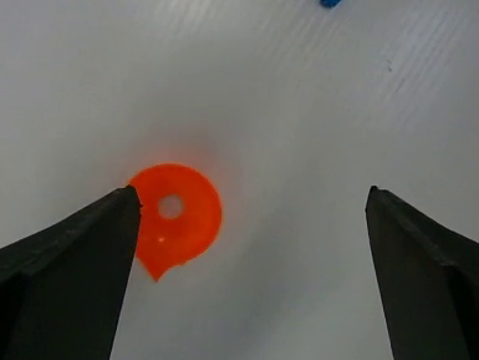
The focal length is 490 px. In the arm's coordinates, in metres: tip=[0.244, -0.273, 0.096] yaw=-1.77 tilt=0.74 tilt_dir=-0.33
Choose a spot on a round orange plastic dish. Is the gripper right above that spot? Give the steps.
Round orange plastic dish: pixel (172, 241)
Spot straight below the gripper: (234, 151)
Error right in the picture ~ -0.031 m
Error up in the picture ~ -0.039 m
Picture right, in the arm's axes = (cos(yaw), sin(yaw)) = (cos(-1.77), sin(-1.77)) = (-0.198, -0.980)
Picture up, in the arm's axes = (-sin(yaw), cos(yaw)) = (0.980, -0.198)
Move = error right * picture right + error up * picture up = -0.031 * (-0.198, -0.980) + (-0.039) * (0.980, -0.198) = (-0.032, 0.038) m
Goal = tip + move = (0.244, -0.273) + (-0.032, 0.038) = (0.212, -0.235) m
Length of the move = sqrt((-0.032)**2 + 0.038**2) = 0.050 m
Lined up (within 0.02 m)? 0.050 >= 0.02, so no
